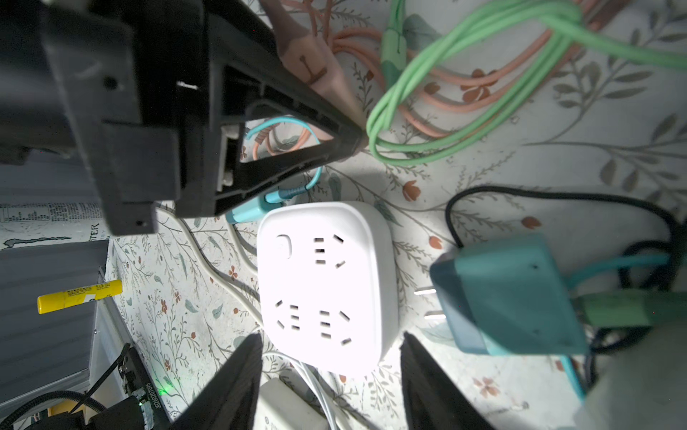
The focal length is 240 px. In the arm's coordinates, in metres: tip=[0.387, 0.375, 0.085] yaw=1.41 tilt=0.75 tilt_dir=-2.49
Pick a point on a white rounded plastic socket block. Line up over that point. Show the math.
White rounded plastic socket block: at (327, 282)
Going straight down, the gripper lands at: (374, 310)
Offset right in the image ≈ -0.030 m
Offset up in the image ≈ 0.010 m
Image right, in the arm's axes = (cos(yaw), sin(yaw)) = (cos(1.41), sin(1.41)) = (0.160, 0.987)
Image up, in the arm's axes = (-sin(yaw), cos(yaw)) = (-0.987, 0.160)
Move = offset right × image right + offset up × image up = -0.030 × (0.160, 0.987) + 0.010 × (-0.987, 0.160) = (-0.015, -0.028) m
Target = tip + move = (0.387, 0.375) + (-0.015, -0.028) = (0.372, 0.347) m
Length of the move = √((-0.015)² + (-0.028)²) = 0.032 m
Already lined up (within 0.02 m)? 0.032 ≥ 0.02, so no
